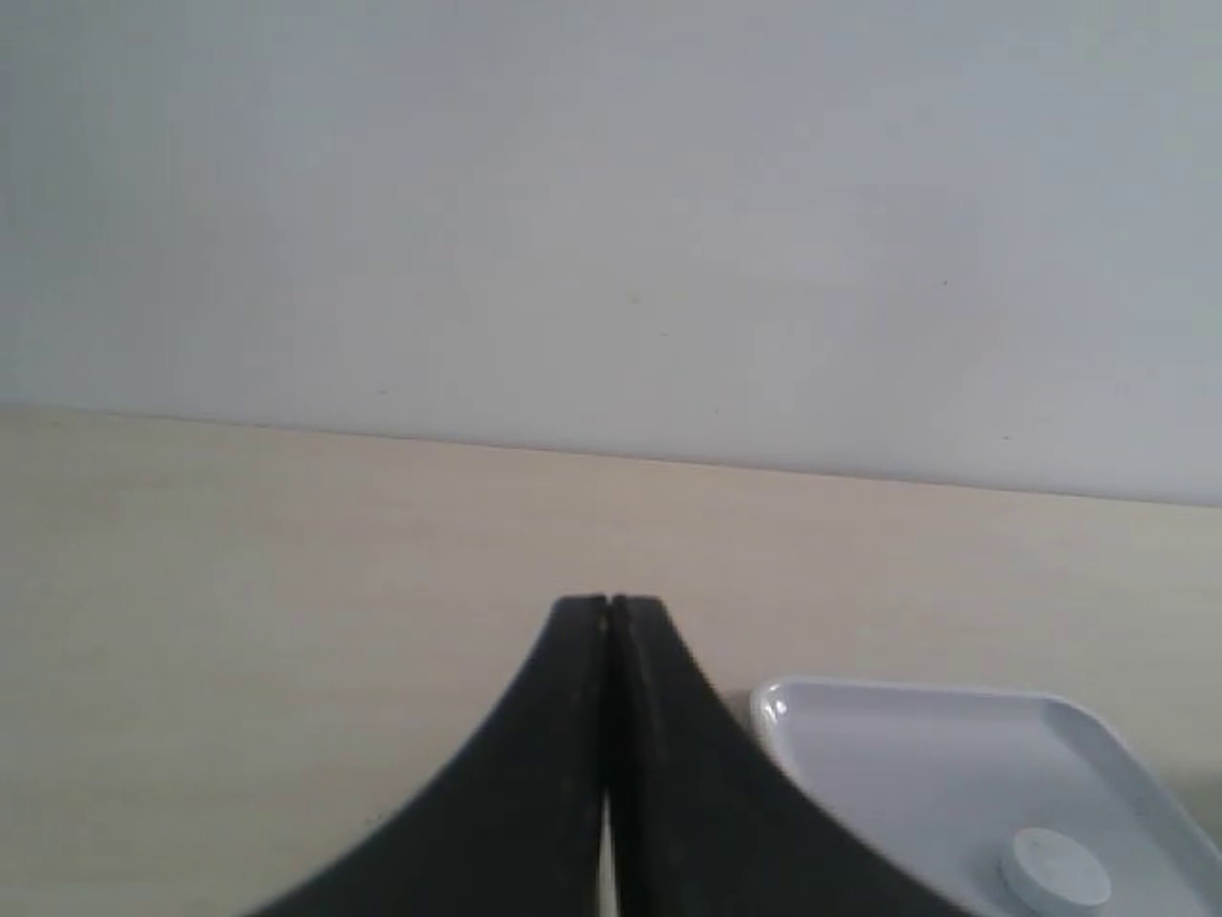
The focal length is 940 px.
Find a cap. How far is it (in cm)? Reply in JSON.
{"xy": [1054, 870], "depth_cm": 38.7}
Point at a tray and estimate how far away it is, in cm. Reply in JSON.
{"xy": [898, 694], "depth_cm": 48.5}
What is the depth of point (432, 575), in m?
0.54
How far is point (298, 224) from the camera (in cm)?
62.8
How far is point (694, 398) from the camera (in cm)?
72.9
